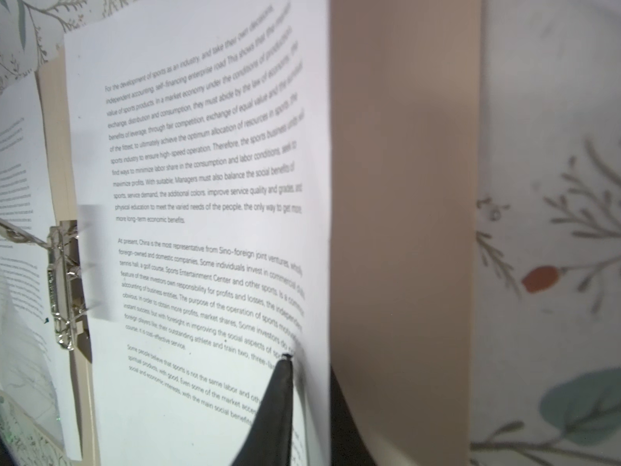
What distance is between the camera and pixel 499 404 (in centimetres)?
7.9

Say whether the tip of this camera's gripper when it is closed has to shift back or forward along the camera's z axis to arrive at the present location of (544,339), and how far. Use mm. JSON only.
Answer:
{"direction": "back", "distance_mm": 23}

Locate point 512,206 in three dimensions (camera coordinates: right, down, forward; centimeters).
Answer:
(5.5, -0.7, 7.2)

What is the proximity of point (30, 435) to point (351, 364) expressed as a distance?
1.343 ft

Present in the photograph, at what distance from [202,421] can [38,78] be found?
257mm

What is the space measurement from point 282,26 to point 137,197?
0.112 metres

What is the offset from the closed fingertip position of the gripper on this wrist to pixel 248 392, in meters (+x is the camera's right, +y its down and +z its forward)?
(-0.025, 0.021, 0.025)

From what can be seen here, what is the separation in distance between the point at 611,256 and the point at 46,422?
1.384 feet

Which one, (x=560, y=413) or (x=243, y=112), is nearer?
(x=560, y=413)

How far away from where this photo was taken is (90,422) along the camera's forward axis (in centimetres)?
20.1

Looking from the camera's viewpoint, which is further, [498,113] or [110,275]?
[110,275]

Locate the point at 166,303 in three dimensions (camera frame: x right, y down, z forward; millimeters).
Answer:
(-78, 35, 140)

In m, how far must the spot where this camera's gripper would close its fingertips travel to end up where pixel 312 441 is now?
0.026

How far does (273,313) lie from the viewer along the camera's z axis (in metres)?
0.108

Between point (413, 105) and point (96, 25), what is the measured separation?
7.34 inches

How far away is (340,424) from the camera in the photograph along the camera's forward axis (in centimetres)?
6.5

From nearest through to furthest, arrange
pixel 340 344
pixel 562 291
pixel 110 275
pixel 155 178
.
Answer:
pixel 562 291 < pixel 340 344 < pixel 155 178 < pixel 110 275

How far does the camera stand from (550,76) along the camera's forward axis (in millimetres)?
66

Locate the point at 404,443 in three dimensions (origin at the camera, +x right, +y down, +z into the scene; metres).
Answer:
(0.032, 0.067, 0.091)

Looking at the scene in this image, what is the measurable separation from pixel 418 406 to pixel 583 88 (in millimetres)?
94

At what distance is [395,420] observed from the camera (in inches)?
3.59

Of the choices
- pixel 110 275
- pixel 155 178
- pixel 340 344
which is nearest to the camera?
pixel 340 344

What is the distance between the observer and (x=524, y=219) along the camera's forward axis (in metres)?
0.071

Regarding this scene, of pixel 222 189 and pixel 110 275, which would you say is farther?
pixel 110 275

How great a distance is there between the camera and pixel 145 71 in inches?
5.07

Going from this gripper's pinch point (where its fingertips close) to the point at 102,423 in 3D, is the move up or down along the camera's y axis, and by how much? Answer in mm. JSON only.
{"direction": "down", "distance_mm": 83}

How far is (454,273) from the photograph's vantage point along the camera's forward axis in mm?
79
